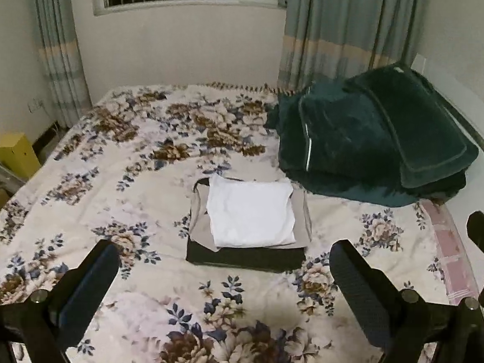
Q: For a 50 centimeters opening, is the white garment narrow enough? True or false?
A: True
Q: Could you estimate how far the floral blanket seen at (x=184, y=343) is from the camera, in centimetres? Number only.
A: 49.4
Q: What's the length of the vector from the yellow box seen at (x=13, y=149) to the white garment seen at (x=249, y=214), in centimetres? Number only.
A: 153.5
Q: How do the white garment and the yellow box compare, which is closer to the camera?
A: white garment
